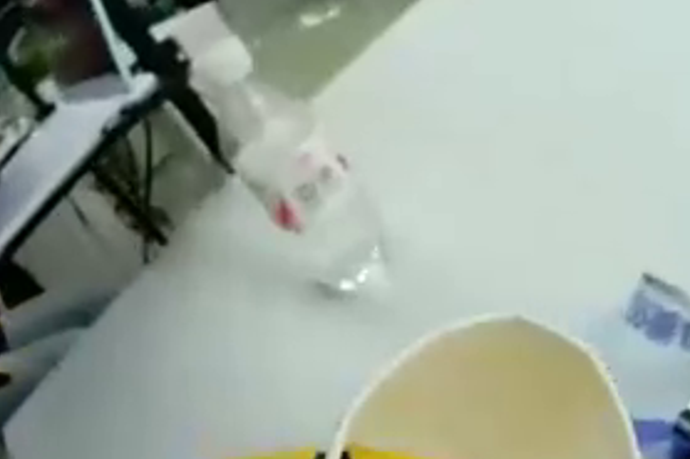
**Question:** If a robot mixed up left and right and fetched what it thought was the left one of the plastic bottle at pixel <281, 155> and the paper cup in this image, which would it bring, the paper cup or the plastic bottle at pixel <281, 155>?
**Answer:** the paper cup

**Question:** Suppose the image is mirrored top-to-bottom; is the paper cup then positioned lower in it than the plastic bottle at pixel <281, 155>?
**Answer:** no

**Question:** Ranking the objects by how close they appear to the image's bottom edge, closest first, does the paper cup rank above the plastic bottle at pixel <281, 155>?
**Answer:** yes

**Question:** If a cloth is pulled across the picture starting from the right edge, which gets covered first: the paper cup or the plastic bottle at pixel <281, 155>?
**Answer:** the paper cup

